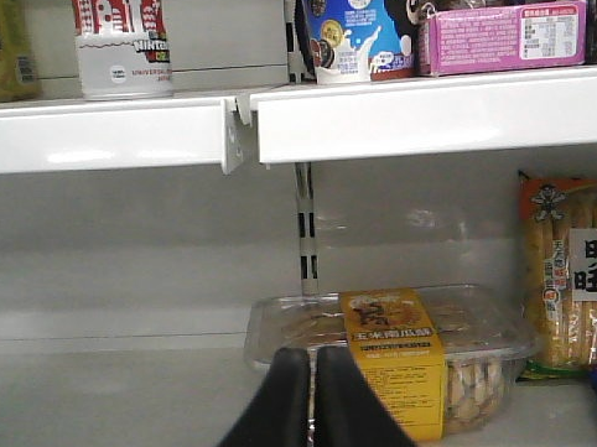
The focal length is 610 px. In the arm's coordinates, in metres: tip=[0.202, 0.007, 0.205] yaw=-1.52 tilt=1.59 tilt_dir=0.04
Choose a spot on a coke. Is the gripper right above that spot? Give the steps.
Coke: pixel (119, 25)
Where the gripper would land: below the picture
Offset right in the picture ≈ -0.097 m
Offset up in the picture ≈ 0.253 m
Picture right, in the arm's axes = (cos(yaw), sin(yaw)) = (cos(-1.52), sin(-1.52)) = (0.051, -0.999)
Picture up, in the arm's axes = (-sin(yaw), cos(yaw)) = (0.999, 0.051)
Move = offset right × picture right + offset up × picture up = -0.097 × (0.051, -0.999) + 0.253 × (0.999, 0.051) = (0.248, 0.110) m
Target = tip + move = (0.202, 0.007) + (0.248, 0.110) = (0.450, 0.117) m
Length of the move = √(0.248² + 0.110²) = 0.271 m
Lined up (within 0.02 m)? 0.271 ≥ 0.02, so no
